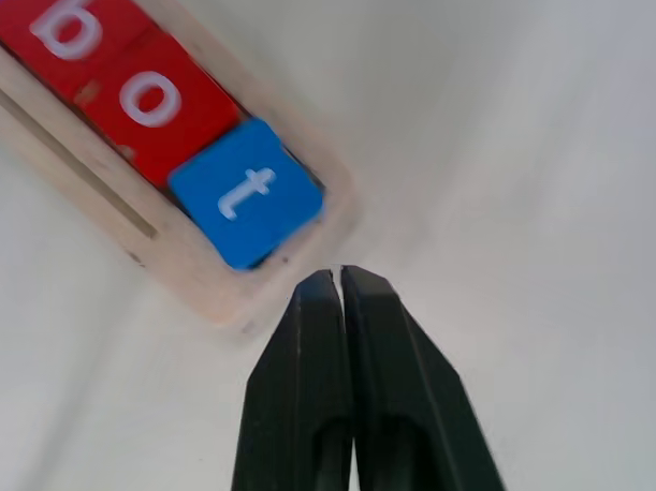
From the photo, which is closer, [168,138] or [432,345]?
[432,345]

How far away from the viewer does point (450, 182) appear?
14.5 cm

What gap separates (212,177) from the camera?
118 mm

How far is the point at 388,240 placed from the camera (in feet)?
0.46

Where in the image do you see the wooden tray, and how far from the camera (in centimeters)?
(209, 282), 13.2 centimeters

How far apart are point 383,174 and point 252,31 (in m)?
0.06

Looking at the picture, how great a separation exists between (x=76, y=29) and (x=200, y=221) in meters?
0.07

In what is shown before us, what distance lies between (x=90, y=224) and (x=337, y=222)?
78 millimetres

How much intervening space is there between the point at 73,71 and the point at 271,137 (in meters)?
0.06

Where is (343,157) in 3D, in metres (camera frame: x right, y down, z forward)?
(0.005, -0.029, 0.139)

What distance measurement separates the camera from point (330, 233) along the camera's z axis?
137 millimetres

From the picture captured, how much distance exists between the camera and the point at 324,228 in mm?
136

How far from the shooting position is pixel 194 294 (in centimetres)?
13.2

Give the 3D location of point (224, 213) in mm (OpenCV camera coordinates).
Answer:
(-29, -9, 118)

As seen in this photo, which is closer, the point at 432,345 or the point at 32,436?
the point at 432,345

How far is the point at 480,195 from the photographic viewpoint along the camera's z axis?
0.15m

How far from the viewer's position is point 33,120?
5.01 inches
